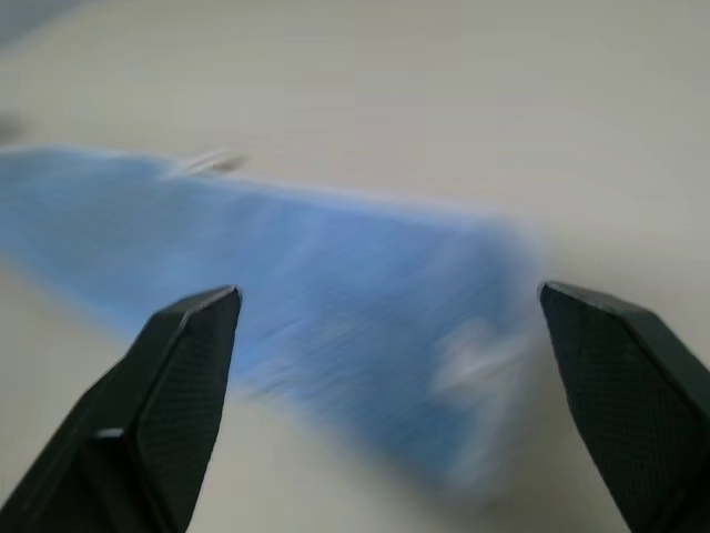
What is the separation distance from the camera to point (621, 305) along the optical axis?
76 millimetres

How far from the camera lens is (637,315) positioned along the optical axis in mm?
72

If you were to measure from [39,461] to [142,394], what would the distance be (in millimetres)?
14

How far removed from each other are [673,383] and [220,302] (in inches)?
3.03

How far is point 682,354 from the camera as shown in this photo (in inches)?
2.52

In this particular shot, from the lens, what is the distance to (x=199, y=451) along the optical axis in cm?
7.3

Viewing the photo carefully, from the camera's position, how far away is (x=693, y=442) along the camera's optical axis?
0.187ft

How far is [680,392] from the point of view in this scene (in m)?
0.059

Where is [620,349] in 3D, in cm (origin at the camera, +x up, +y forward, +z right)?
(-1.3, 7.0, 4.4)

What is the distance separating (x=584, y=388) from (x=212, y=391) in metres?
0.069

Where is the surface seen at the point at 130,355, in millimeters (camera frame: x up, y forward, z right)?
(-13, 64, -32)

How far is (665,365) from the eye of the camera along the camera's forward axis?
6.2 cm

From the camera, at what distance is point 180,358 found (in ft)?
0.220

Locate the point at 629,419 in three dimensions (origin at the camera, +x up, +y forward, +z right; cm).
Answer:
(-2.4, 6.8, 4.4)

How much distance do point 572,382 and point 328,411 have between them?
0.269 ft

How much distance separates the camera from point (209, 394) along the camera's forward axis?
79 millimetres
